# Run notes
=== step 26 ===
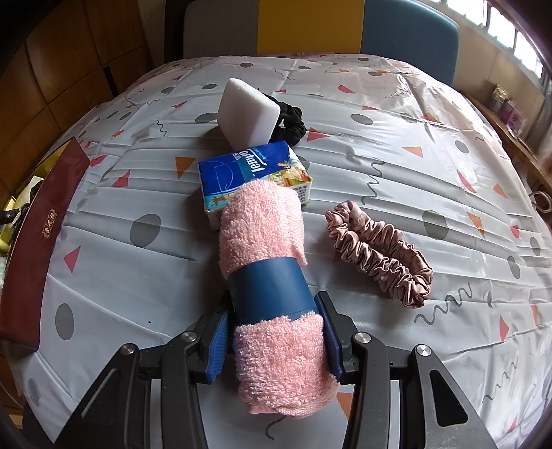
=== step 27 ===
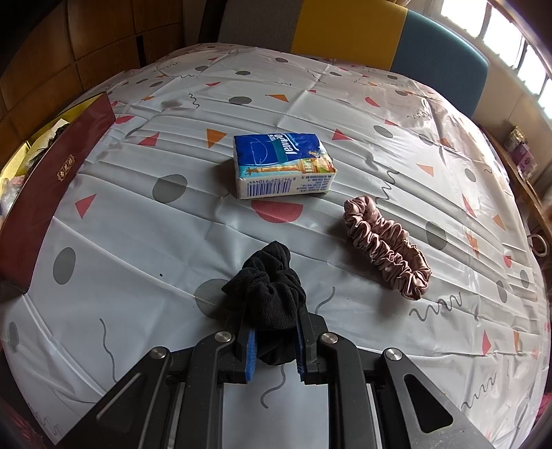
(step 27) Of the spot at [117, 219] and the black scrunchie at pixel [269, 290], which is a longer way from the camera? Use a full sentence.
From the camera's viewpoint, the farther of the spot at [117, 219] and the black scrunchie at pixel [269, 290] is the spot at [117, 219].
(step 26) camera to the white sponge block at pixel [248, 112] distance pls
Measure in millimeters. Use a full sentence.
The estimated depth of the white sponge block at pixel [248, 112] from the camera is 146 mm.
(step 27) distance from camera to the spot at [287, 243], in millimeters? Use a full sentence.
In camera coordinates, the spot at [287, 243] has a depth of 141 mm.
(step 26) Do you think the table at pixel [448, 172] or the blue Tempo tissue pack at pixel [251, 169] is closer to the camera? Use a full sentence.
Of the table at pixel [448, 172] and the blue Tempo tissue pack at pixel [251, 169], the one in front from the camera's view is the blue Tempo tissue pack.
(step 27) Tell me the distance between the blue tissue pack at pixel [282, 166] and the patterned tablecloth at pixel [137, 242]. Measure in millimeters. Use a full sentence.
The segment joining the blue tissue pack at pixel [282, 166] and the patterned tablecloth at pixel [137, 242] has a length of 115 mm.
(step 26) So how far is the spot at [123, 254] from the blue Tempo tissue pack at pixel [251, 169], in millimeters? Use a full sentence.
A string stretched from the spot at [123, 254] to the blue Tempo tissue pack at pixel [251, 169] would measure 117 mm.
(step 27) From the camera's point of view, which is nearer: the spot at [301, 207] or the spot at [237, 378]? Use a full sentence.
Between the spot at [301, 207] and the spot at [237, 378], the one more in the foreground is the spot at [237, 378].
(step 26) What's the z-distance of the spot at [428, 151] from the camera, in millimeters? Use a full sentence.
The picture puts the spot at [428, 151] at a depth of 195 mm.
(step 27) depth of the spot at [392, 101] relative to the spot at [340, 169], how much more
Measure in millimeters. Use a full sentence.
Along the optical axis, the spot at [392, 101] is offset behind the spot at [340, 169] by 120 mm.
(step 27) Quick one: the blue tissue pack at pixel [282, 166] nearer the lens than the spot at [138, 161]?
yes
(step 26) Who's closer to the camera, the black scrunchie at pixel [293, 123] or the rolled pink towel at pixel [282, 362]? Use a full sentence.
The nearer to the camera, of the black scrunchie at pixel [293, 123] and the rolled pink towel at pixel [282, 362], is the rolled pink towel.
